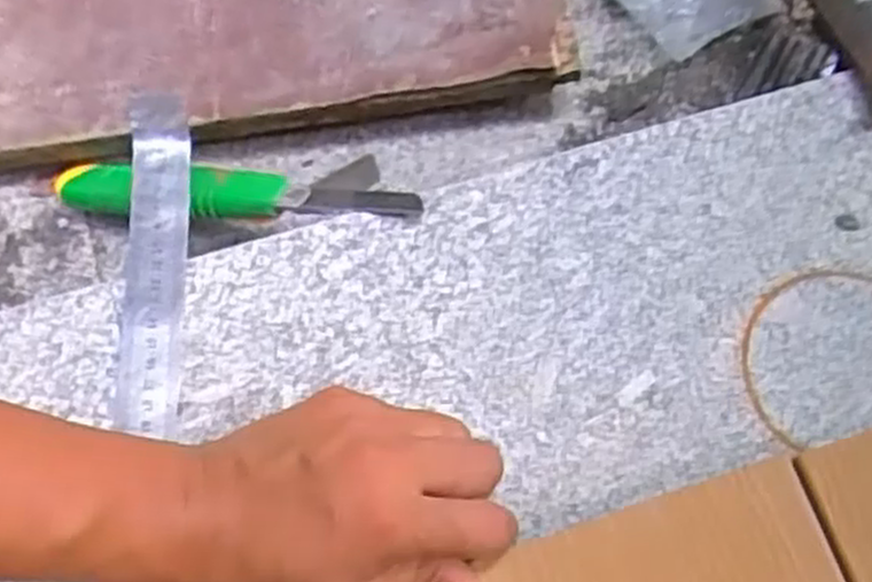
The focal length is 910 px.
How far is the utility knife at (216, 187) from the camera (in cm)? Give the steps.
Opposite edges: (54, 189), (420, 196)
True size across the line of sight ≈ 19.1 cm
Size in pixels = √((420 - 54)² + (196 - 189)²) = 366 px
Distance = focal length · true size / size in pixels = 910 · 19.1 / 366 = 47.5 cm
